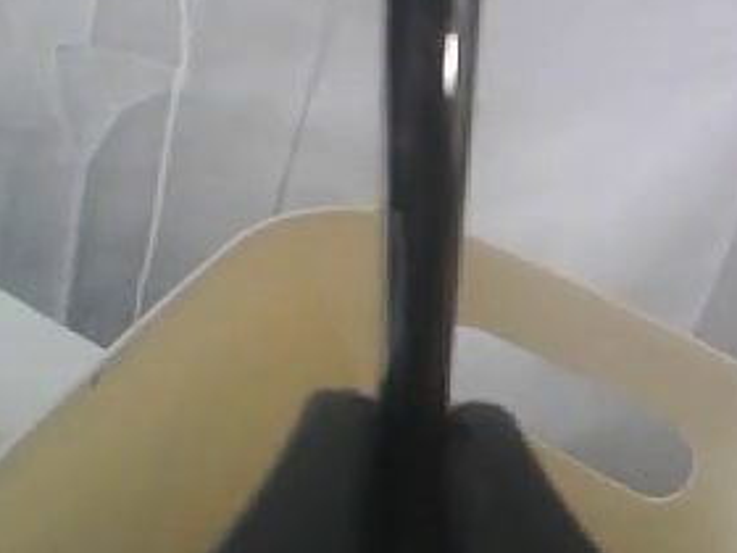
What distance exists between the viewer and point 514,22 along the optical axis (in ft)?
1.420

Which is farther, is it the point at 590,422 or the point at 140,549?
the point at 590,422

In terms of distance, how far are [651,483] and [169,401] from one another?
0.477ft

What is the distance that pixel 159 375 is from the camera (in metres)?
0.298

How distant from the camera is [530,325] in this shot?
0.351m

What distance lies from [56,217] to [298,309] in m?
0.269

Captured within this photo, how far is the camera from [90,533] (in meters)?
0.292

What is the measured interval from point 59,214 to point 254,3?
0.157 meters

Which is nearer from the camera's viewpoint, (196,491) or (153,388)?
(153,388)

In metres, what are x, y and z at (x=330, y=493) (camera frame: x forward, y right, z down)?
(0.097, -0.003, 0.016)

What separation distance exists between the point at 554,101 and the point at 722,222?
69 mm

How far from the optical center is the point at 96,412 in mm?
277

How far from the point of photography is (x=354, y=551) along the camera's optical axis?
0.296ft

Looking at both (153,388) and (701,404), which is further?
(701,404)

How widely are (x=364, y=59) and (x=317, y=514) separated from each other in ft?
1.274

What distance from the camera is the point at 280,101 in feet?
1.633

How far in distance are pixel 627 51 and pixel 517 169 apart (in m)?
0.062

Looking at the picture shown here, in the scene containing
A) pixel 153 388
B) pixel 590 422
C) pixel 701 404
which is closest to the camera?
pixel 153 388

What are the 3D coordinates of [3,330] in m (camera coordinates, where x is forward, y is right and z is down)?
(0.480, -0.132, 0.019)

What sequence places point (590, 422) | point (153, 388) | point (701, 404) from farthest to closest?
point (590, 422)
point (701, 404)
point (153, 388)

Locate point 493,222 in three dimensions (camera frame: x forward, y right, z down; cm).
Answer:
(46.7, 4.5, -1.9)

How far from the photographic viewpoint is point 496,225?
46.7cm

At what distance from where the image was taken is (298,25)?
47.7 cm
